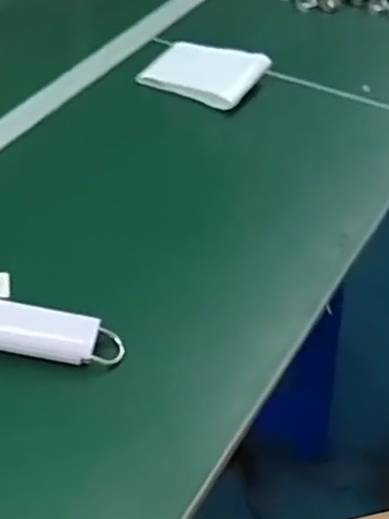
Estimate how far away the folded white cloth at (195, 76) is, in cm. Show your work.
Edge pixels: (135, 80), (271, 60)
True size ≈ 16.8 cm
Size in the image = √((271 - 135)² + (80 - 60)²) = 137 px
Focal length ≈ 640 px
Depth = focal length × true size / size in the image = 640 × 16.8 / 137 = 78.5 cm
